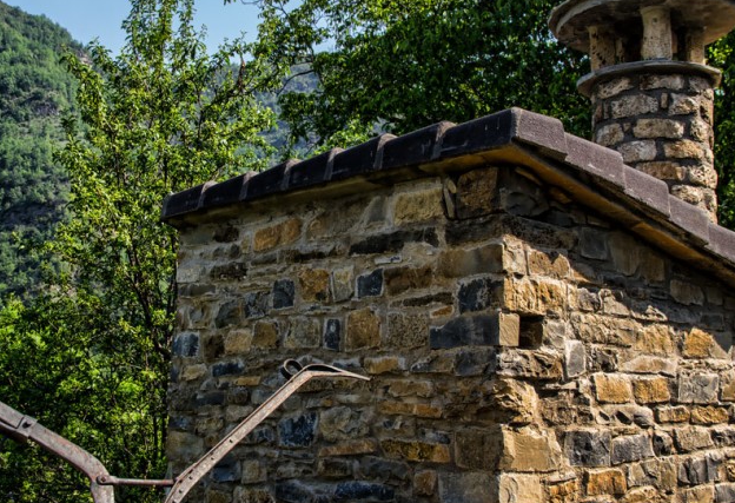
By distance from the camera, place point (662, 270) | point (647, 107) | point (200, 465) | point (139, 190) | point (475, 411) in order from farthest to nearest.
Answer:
point (139, 190) → point (647, 107) → point (662, 270) → point (475, 411) → point (200, 465)

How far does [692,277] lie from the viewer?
4.71m

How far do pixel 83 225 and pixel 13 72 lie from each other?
24630 mm

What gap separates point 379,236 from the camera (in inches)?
170

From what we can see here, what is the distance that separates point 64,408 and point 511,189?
9.38 m

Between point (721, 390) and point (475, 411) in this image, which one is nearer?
point (475, 411)

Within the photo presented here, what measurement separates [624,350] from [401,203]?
126 cm

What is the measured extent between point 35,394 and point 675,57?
29.4 feet

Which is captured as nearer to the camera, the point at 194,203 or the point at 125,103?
the point at 194,203

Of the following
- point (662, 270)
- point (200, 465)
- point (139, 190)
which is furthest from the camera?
point (139, 190)

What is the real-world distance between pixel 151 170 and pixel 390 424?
8.17 meters

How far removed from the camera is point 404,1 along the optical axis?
50.2 feet

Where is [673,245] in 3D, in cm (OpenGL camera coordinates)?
(150, 3, -448)

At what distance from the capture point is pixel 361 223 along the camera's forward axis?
4.44 meters

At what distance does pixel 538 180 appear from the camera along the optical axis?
13.1 feet

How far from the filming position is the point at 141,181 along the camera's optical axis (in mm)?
11500

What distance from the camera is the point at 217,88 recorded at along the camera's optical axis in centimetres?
1298

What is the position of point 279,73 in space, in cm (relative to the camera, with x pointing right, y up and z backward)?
(-136, 275, -1400)

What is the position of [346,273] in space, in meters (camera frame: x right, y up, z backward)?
(-0.10, -0.11, -4.46)

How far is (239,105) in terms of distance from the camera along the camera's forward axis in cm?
1287

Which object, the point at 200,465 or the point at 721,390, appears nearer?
the point at 200,465

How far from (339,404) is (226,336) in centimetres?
107

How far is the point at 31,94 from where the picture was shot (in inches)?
1286
